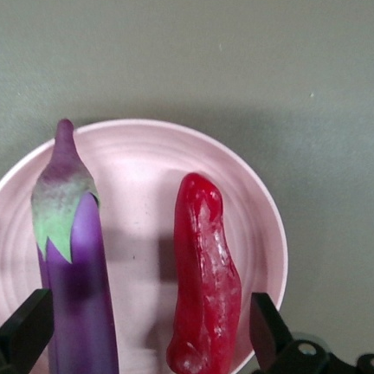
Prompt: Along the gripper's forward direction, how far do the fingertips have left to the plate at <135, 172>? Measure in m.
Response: Around 0.05 m to go.

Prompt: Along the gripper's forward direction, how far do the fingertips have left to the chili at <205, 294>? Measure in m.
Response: Around 0.03 m to go.

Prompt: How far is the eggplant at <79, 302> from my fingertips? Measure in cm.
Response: My estimate: 4 cm.

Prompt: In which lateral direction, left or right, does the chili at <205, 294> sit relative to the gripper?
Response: Right, as far as I can tell.

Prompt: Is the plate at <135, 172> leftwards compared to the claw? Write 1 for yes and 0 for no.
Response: 1

